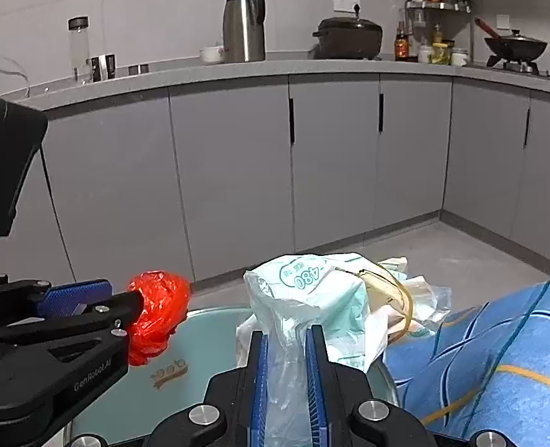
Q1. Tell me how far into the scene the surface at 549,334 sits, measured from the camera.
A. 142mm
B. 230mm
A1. B. 230mm

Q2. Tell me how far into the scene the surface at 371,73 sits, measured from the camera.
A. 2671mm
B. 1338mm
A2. B. 1338mm

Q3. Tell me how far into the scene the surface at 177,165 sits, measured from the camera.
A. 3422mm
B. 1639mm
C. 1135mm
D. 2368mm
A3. C. 1135mm

